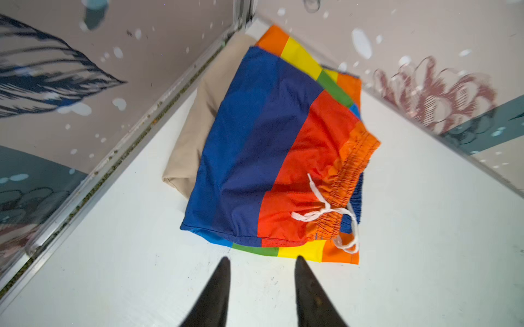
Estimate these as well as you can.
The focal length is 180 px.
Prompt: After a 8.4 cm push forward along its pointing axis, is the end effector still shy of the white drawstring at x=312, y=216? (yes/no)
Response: yes

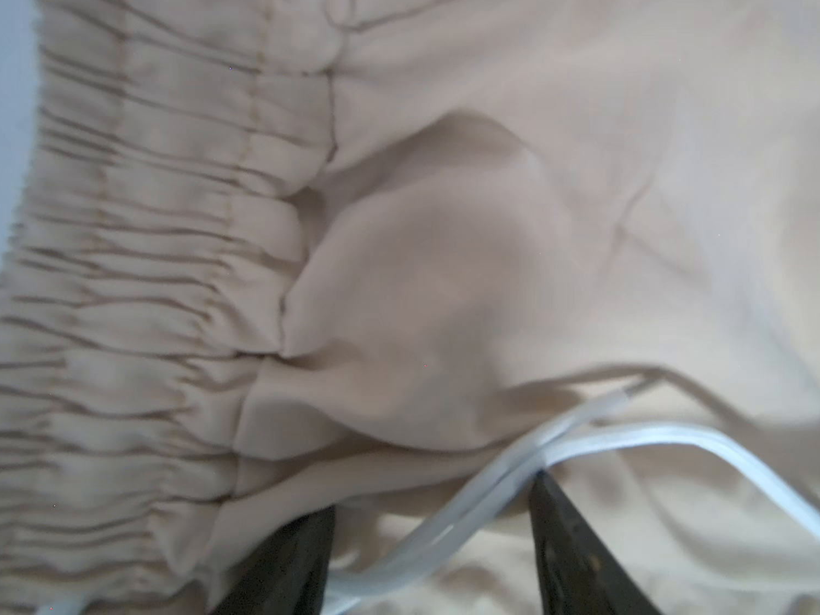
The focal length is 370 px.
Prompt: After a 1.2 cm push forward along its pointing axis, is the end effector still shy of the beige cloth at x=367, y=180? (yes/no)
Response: yes

